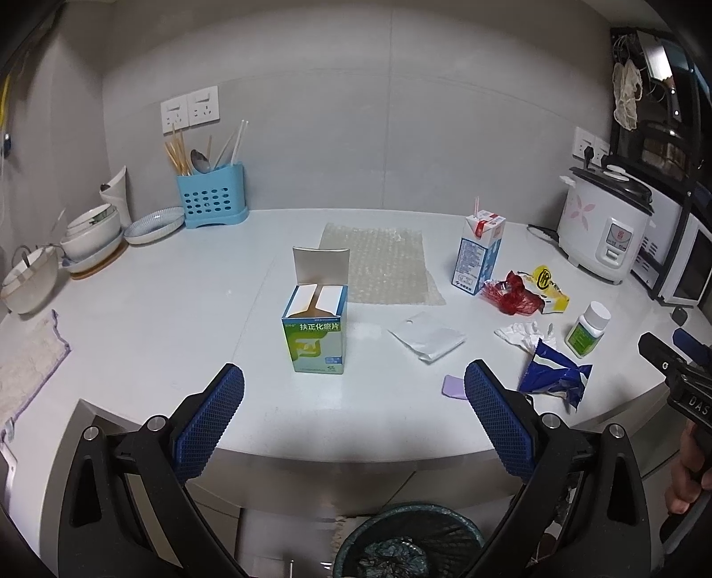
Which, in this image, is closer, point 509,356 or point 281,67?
point 509,356

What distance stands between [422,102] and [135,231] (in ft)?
2.450

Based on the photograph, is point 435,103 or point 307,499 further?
point 435,103

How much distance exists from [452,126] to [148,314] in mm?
681

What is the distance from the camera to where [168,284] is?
37.8 centimetres

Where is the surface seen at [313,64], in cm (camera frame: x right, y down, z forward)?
(-8.1, -47.5, 42.1)

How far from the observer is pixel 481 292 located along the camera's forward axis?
0.374 meters

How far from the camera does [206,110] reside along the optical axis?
0.461m

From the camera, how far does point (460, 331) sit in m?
0.309

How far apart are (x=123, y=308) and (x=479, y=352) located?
1.689 ft

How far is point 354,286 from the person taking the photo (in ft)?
1.247

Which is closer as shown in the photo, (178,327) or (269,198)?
(178,327)

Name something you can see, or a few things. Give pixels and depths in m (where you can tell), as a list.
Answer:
- cloth (26, 359)
- open green medicine box (314, 340): 0.231 m
- white counter (178, 311): 0.327 m
- blue utensil holder (212, 197): 0.521 m

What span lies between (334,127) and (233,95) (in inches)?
9.73

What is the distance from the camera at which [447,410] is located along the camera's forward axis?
227 mm

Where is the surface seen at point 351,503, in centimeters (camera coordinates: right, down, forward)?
(-0.3, 38.5, 39.1)

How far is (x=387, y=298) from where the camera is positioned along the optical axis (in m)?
0.361

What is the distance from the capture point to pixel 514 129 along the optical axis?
0.481m
